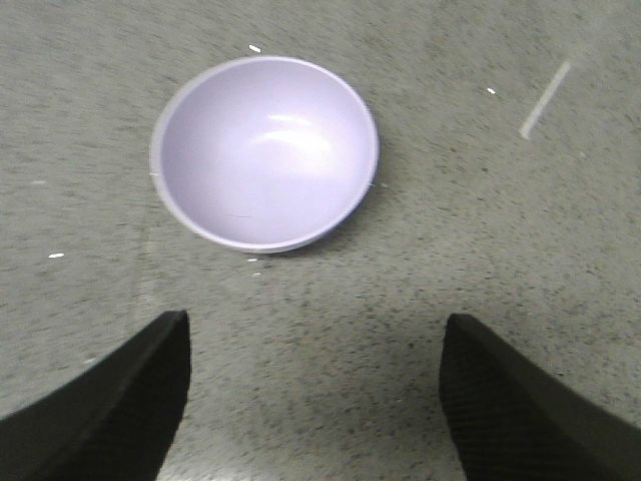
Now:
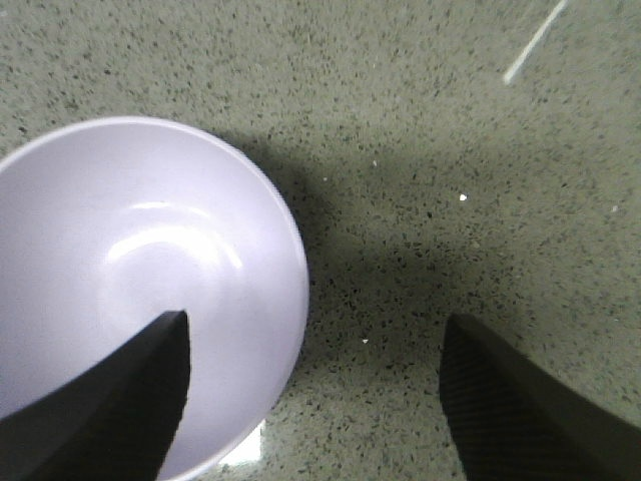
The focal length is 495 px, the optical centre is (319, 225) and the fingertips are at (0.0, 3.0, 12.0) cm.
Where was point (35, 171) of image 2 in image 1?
[226, 83]
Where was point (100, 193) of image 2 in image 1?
[259, 107]
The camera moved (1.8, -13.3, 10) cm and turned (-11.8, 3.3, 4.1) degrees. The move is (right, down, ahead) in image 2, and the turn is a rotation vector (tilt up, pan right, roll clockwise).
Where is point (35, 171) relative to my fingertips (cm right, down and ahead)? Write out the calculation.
Match in image 1: (226, 83)
Lens distortion: small
Corrected for the turn = (226, 83) rotated by (11.8, -3.3, -4.1) degrees = (172, -30)
Disparity in y = -30 - 171 = -201 px
Pixels from centre = -30 - 225 = -255 px
Depth = (focal length × move down - pixels from centre × move ahead) / disparity = (495 × (-13.3) - (-255) × 10) / (-201) = (-6583.5 - (-2550)) / (-201) = -4033.5 / (-201) = 20.1 cm
Right of the camera = (x - centre x) × depth / focal length = (35 - 319) × 20.1 / 495 = -11.5 cm
Down from the camera = (y - centre y) × depth / focal length = (171 - 225) × 20.1 / 495 = -2.2 cm
Offset = (right, down, depth) - fingertips = (-11.5, -2.2, 20.1) - (0.0, 3.0, 12.0) = (-11.5, -5.2, 8.1) cm
Between the fingers? no
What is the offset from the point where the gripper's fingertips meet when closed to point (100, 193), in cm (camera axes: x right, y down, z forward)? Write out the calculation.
Match in image 1: (259, 107)
Lens distortion: small
Corrected for the turn = (259, 107) rotated by (11.8, -3.3, -4.1) degrees = (211, -3)
Disparity in y = -3 - 193 = -196 px
Pixels from centre = -3 - 225 = -228 px
Depth = (focal length × move down - pixels from centre × move ahead) / disparity = (495 × (-13.3) - (-228) × 10) / (-196) = (-6583.5 - (-2280)) / (-196) = -4303.5 / (-196) = 22.0 cm
Right of the camera = (x - centre x) × depth / focal length = (100 - 319) × 22.0 / 495 = -9.7 cm
Down from the camera = (y - centre y) × depth / focal length = (193 - 225) × 22.0 / 495 = -1.4 cm
Offset = (right, down, depth) - fingertips = (-9.7, -1.4, 22.0) - (0.0, 3.0, 12.0) = (-9.7, -4.4, 10.0) cm
Between the fingers? no
